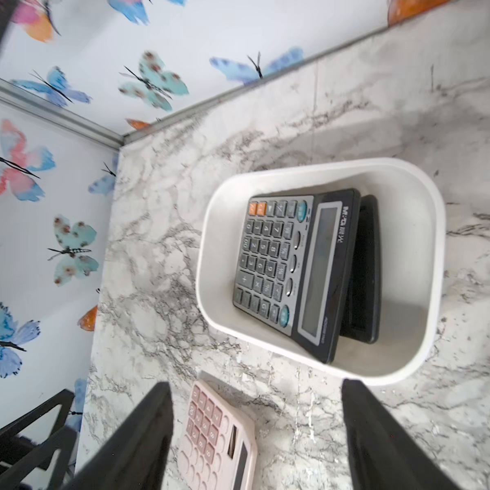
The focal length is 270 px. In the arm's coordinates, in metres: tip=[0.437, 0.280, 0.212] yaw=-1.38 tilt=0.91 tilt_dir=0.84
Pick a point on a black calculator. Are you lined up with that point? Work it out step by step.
Black calculator: at (293, 271)
Spot straight below the gripper: (380, 346)
Error right in the picture: about -0.059 m
Error up in the picture: about 0.060 m
Picture right, in the arm's axes = (cos(yaw), sin(yaw)) = (cos(-1.38), sin(-1.38)) = (0.190, -0.982)
Picture up, in the arm's axes = (-sin(yaw), cos(yaw)) = (0.982, 0.190)
Move = error right * picture right + error up * picture up = -0.059 * (0.190, -0.982) + 0.060 * (0.982, 0.190) = (0.048, 0.069) m
New position = tip + move = (0.437, 0.280) + (0.048, 0.069) = (0.485, 0.349) m
Length of the move = sqrt(0.048^2 + 0.069^2) = 0.084 m
Lined up (within 0.02 m)? 0.084 >= 0.02, so no
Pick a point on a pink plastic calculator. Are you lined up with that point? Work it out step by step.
Pink plastic calculator: at (217, 453)
Spot straight below the gripper: (380, 346)
Error right in the picture: about -0.190 m
Error up in the picture: about -0.129 m
Picture right, in the arm's axes = (cos(yaw), sin(yaw)) = (cos(-1.38), sin(-1.38)) = (0.190, -0.982)
Picture up, in the arm's axes = (-sin(yaw), cos(yaw)) = (0.982, 0.190)
Move = error right * picture right + error up * picture up = -0.190 * (0.190, -0.982) + (-0.129) * (0.982, 0.190) = (-0.163, 0.162) m
New position = tip + move = (0.437, 0.280) + (-0.163, 0.162) = (0.274, 0.442) m
Length of the move = sqrt((-0.163)^2 + 0.162^2) = 0.230 m
Lined up (within 0.02 m)? 0.230 >= 0.02, so no
